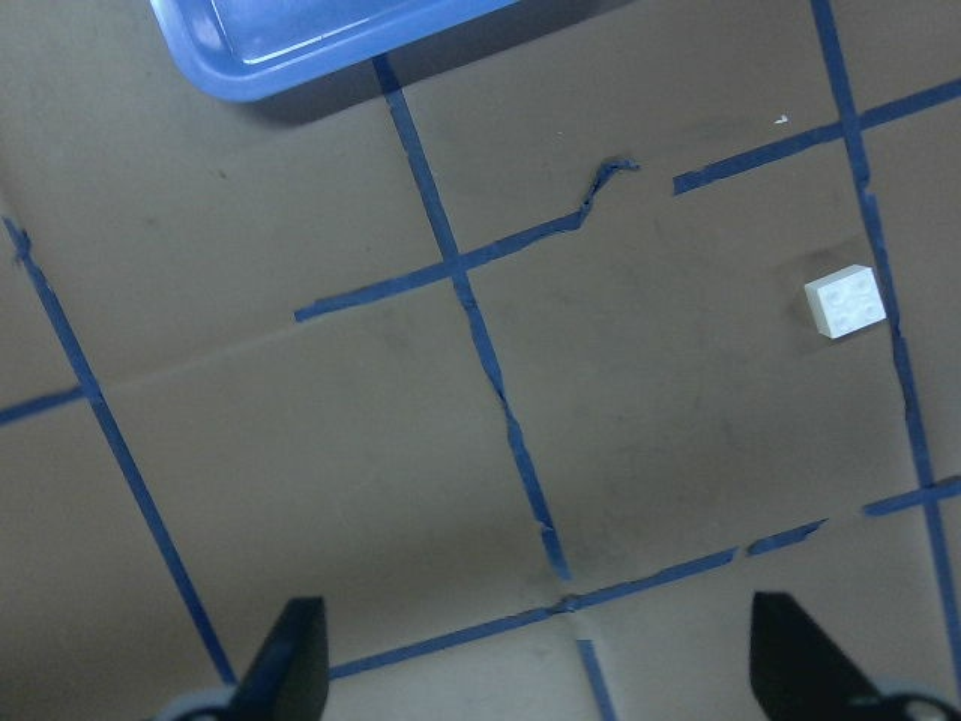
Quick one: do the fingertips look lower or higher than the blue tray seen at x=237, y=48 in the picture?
lower

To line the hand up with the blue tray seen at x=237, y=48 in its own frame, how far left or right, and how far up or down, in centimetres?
left by 15.1, up by 21.2

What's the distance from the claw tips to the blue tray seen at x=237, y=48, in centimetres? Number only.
36.1

